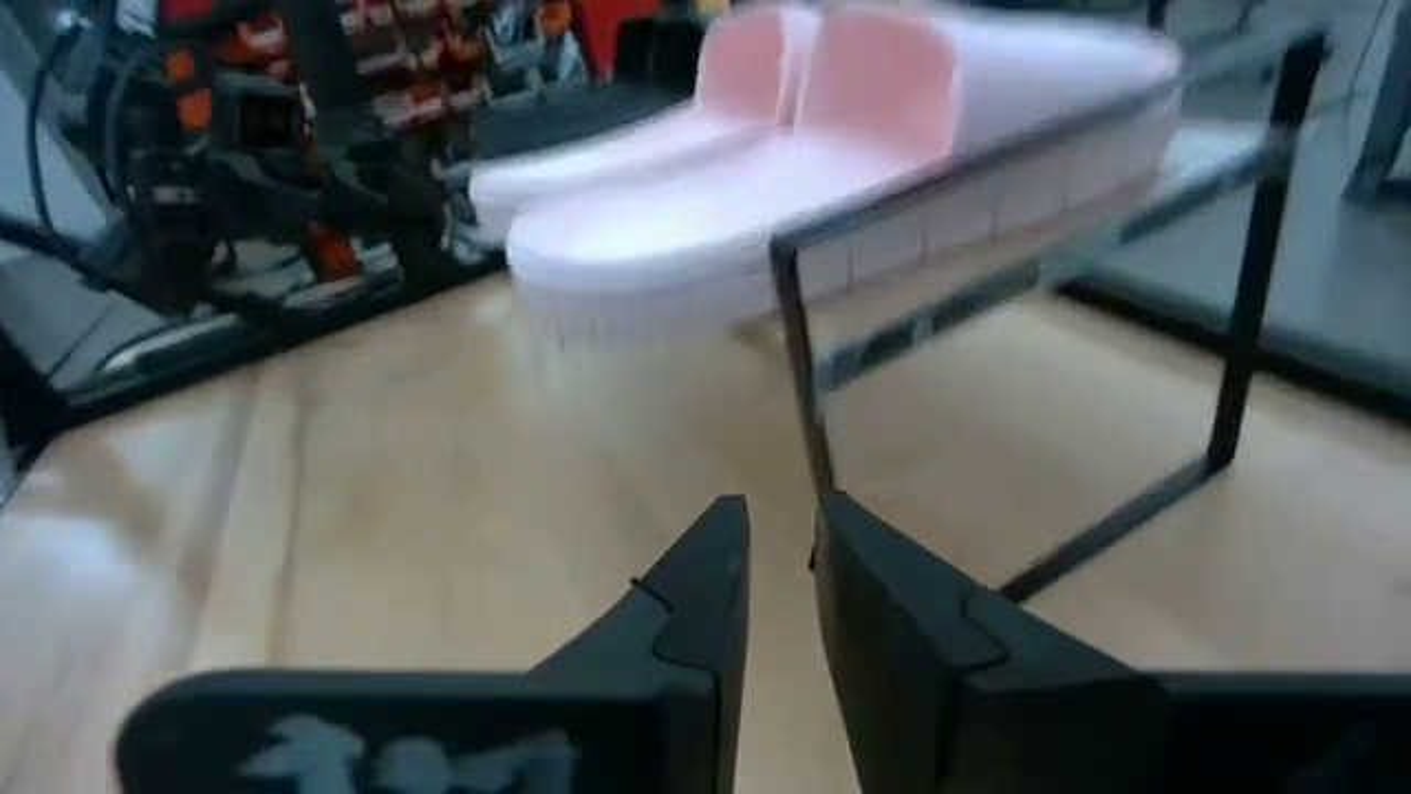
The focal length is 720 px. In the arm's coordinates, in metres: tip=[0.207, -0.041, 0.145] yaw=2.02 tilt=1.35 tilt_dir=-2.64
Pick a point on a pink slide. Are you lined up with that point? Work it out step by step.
Pink slide: pixel (933, 80)
Spot straight below the gripper: below the image
Gap right in the image ≈ 0.067 m
Gap up in the image ≈ 0.159 m
Image right, in the arm's axes = (cos(yaw), sin(yaw)) = (cos(2.02), sin(2.02)) = (-0.434, 0.901)
Image up, in the arm's axes = (-sin(yaw), cos(yaw)) = (-0.901, -0.434)
Move = gap right × image right + gap up × image up = 0.067 × (-0.434, 0.901) + 0.159 × (-0.901, -0.434) = (-0.172, -0.009) m
New position = tip + move = (0.207, -0.041) + (-0.172, -0.009) = (0.035, -0.050) m
Length of the move = √((-0.172)² + (-0.009)²) = 0.172 m
Lined up (within 0.02 m)? 0.172 ≥ 0.02, so no
